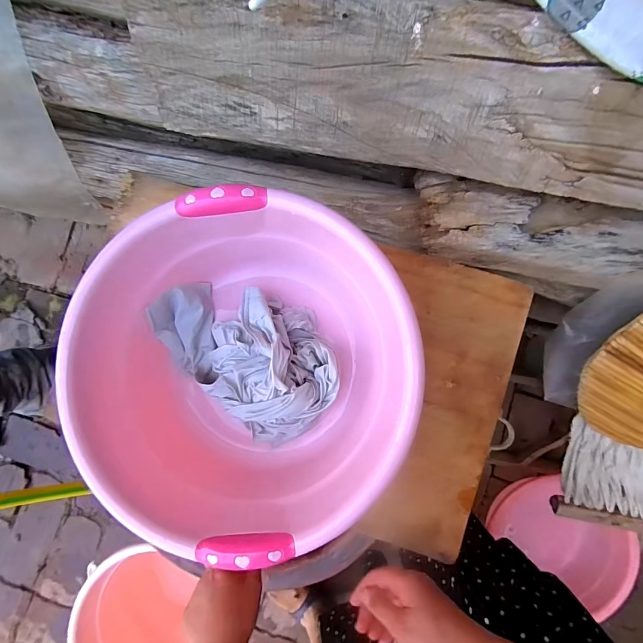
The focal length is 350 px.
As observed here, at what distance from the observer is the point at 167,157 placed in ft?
1.93

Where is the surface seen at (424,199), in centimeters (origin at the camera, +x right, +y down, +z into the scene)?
(14.7, -17.4, 49.8)

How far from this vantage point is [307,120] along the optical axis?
41.1 centimetres

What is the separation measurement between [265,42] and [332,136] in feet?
0.37

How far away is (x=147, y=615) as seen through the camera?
788 mm

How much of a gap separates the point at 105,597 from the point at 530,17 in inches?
44.96

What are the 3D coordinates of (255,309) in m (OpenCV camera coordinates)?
(-0.089, -0.017, 0.478)

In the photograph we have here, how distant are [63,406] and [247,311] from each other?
23.2cm

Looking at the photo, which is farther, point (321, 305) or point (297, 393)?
point (321, 305)

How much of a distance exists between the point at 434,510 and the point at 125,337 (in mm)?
493

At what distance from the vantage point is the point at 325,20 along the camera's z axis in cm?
34.1

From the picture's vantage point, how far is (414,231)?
553mm

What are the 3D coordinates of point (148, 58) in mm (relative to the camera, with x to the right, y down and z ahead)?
(-194, -296, 394)

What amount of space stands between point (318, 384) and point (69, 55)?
558 mm

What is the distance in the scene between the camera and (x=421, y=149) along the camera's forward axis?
0.41 metres

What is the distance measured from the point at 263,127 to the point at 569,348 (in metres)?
0.57

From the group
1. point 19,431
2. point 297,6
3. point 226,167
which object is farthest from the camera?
point 19,431

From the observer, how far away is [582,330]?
547mm

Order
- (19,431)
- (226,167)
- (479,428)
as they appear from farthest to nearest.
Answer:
1. (19,431)
2. (226,167)
3. (479,428)

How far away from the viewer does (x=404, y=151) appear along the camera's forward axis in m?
0.42

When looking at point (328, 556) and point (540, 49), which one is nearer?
point (540, 49)

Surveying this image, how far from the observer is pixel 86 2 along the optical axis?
491 millimetres
